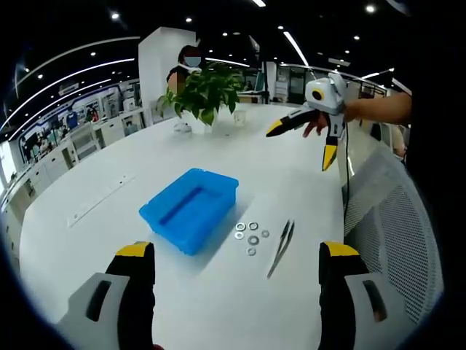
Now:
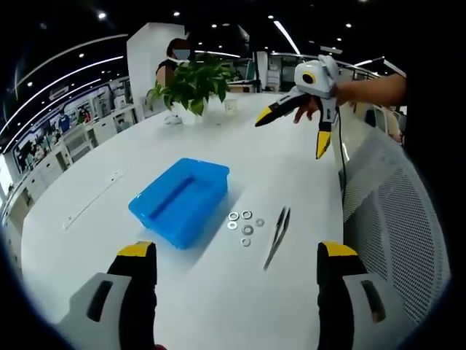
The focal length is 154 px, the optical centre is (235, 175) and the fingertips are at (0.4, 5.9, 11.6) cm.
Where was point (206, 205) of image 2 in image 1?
[214, 214]
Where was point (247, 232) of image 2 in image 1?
[253, 242]
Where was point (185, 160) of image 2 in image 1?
[195, 170]
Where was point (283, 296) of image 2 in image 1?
[285, 303]
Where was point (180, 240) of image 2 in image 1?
[188, 246]
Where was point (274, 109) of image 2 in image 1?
[285, 122]
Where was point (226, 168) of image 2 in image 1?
[235, 180]
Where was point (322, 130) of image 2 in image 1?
[328, 143]
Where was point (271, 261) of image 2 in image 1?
[275, 270]
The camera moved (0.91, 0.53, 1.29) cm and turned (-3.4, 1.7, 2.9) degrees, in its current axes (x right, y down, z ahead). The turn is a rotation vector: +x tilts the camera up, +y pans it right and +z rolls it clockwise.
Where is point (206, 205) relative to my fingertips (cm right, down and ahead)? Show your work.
In image 1: (214, 214)
Lens distortion: small
Without the rotation = (214, 214) rotated by (3.4, -1.7, -2.9) degrees = (211, 206)
Shift in x = 211 - 206 = 5 px, too small to triangulate
Depth: about 24.2 cm
Right of the camera: about -4.7 cm
Down from the camera: about 4.8 cm
From the fingertips = (right, down, depth) - fingertips = (-4.7, 4.8, 24.2) - (0.4, 5.9, 11.6) = (-5.1, -1.1, 12.6) cm
Is that point where the fingertips would close? no
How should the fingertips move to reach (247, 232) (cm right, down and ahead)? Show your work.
In image 1: (253, 242)
Lens distortion: small
Without the rotation = (253, 242) rotated by (3.4, -1.7, -2.9) degrees = (251, 230)
Shift in x = 251 - 247 = 4 px, too small to triangulate
Depth: about 23.3 cm
Right of the camera: about 2.0 cm
Down from the camera: about 9.0 cm
From the fingertips = (right, down, depth) - fingertips = (2.0, 9.0, 23.3) - (0.4, 5.9, 11.6) = (1.6, 3.1, 11.7) cm
Is that point where the fingertips would close? no
